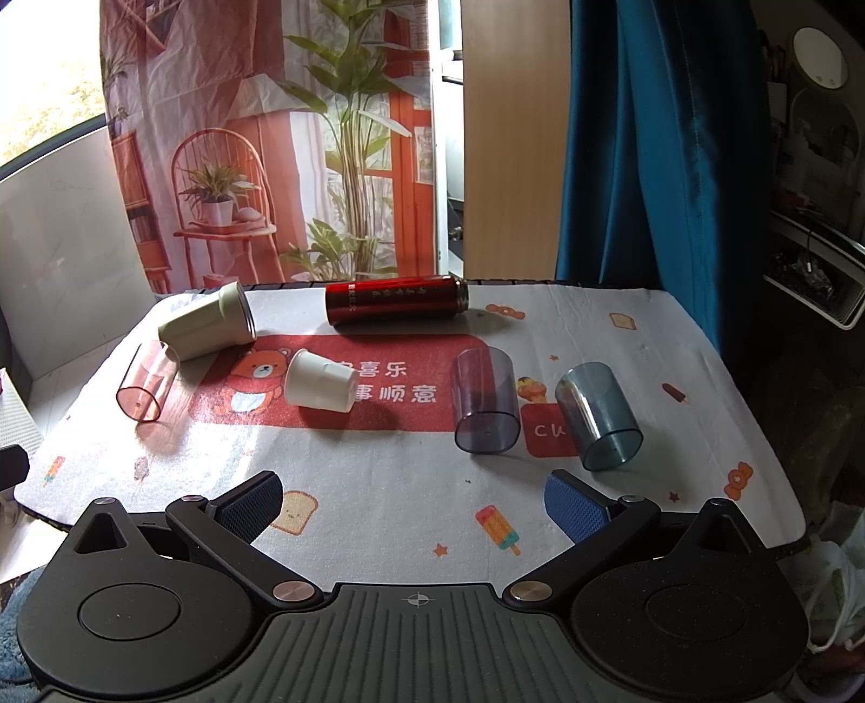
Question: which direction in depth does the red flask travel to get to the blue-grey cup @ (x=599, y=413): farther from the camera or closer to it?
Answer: closer

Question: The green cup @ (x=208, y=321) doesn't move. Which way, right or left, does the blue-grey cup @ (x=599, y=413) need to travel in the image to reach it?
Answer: left

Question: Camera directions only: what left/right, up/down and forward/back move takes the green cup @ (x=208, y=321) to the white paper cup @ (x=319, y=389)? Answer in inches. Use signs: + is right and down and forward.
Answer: [7.1, 3.4, -3.2]

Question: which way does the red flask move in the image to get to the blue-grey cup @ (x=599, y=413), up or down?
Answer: down

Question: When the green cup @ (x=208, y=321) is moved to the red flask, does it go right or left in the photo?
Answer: right

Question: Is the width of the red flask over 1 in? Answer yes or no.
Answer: Yes.

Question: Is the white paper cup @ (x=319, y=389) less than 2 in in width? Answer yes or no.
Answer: No.

